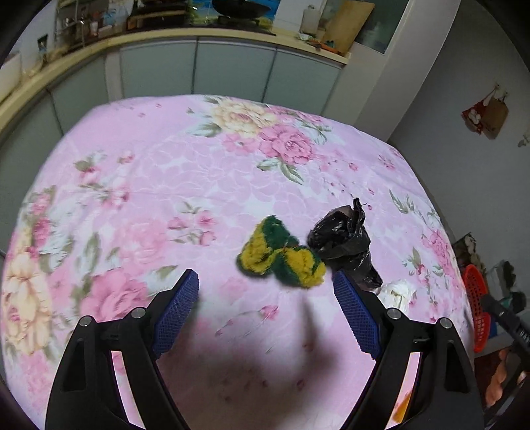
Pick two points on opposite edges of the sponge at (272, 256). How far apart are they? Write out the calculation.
Actual size ≈ 5.8 cm
Edge pixels: (251, 235), (305, 288)
Size in the image = √((305 − 251)² + (288 − 235)²) = 76 px
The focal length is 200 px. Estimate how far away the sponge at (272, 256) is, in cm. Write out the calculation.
Depth = focal length × actual size / size in the image = 200 × 5.8 / 76 = 15.3 cm
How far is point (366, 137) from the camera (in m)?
0.353
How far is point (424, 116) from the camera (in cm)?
144.8
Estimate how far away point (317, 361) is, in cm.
12.8
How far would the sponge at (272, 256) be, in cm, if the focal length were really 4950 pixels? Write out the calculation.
Depth = focal length × actual size / size in the image = 4950 × 5.8 / 76 = 377.8 cm
